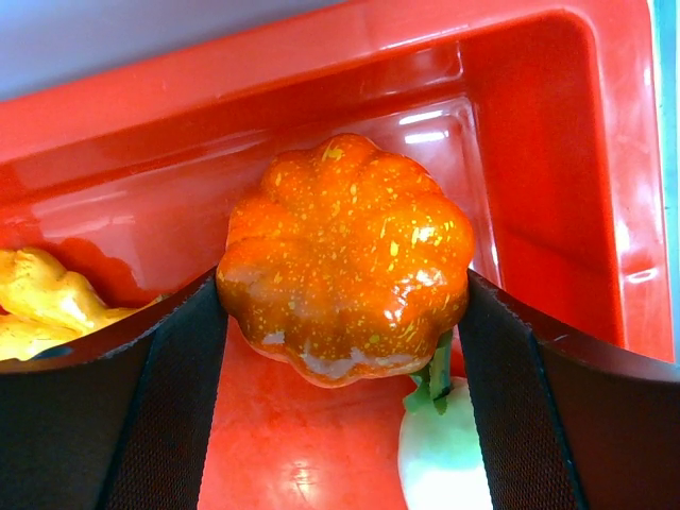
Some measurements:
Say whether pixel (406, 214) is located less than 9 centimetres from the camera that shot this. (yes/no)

no

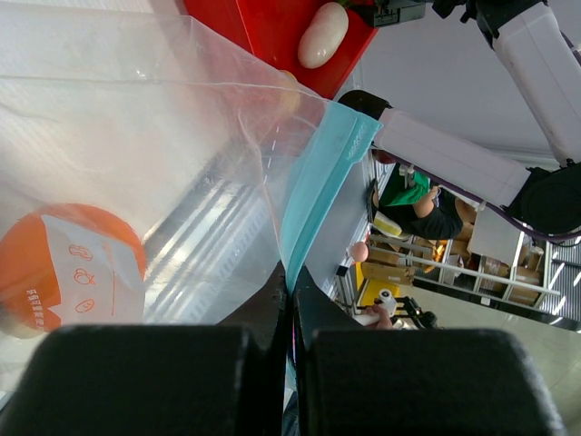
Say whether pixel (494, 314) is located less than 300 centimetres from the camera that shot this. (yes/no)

no

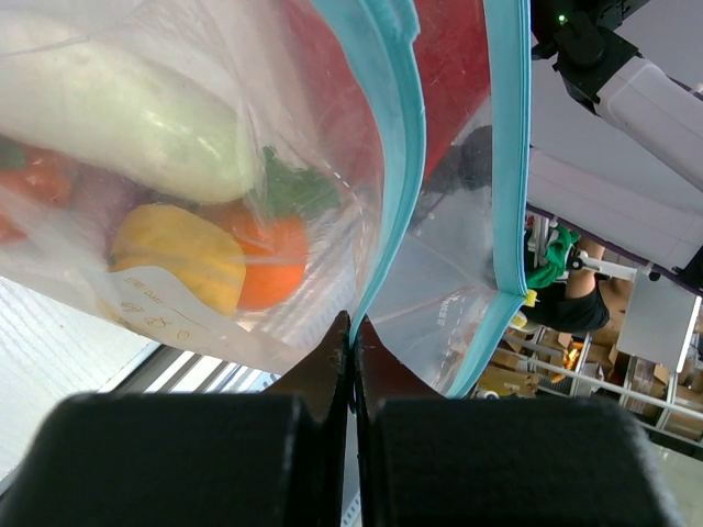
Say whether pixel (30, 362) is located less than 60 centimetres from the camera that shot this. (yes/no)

yes

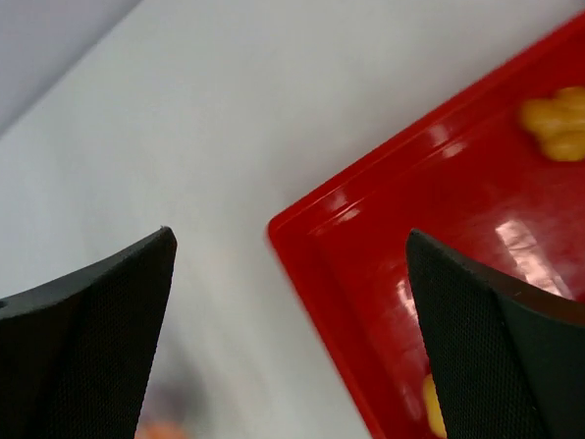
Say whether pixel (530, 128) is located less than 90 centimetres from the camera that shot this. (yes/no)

yes

